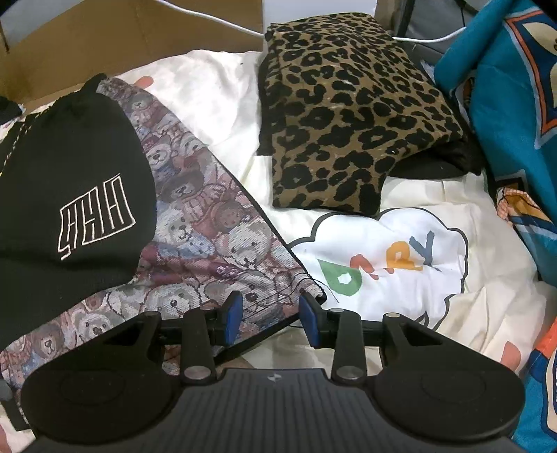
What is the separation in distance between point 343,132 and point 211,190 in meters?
0.13

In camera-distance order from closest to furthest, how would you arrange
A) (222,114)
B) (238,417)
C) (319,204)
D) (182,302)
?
(238,417)
(182,302)
(319,204)
(222,114)

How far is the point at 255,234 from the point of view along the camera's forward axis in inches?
7.61

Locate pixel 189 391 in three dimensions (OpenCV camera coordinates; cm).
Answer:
(-1.9, 3.5, 4.9)

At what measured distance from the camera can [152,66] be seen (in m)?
0.37

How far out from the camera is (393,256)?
201 mm

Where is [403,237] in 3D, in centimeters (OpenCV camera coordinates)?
(10.9, 0.1, 20.3)

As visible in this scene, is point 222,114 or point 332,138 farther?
point 222,114

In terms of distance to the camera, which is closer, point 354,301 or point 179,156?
point 354,301

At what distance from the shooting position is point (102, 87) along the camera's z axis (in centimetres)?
32.0

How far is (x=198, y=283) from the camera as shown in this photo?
0.17m

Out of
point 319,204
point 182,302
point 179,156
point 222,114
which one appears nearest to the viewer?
point 182,302

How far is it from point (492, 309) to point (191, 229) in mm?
250

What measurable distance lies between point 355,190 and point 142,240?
0.18 meters

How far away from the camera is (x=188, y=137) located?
24.6cm

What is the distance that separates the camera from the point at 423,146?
0.20m

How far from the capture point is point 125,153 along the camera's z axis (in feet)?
0.78

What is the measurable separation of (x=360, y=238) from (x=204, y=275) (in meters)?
0.12

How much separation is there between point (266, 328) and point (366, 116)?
20.0 cm

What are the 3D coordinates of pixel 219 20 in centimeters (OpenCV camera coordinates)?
(-9.6, -36.6, 31.9)

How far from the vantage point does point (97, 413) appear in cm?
3.2

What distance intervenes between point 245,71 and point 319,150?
206 mm

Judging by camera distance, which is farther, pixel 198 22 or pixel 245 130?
pixel 198 22
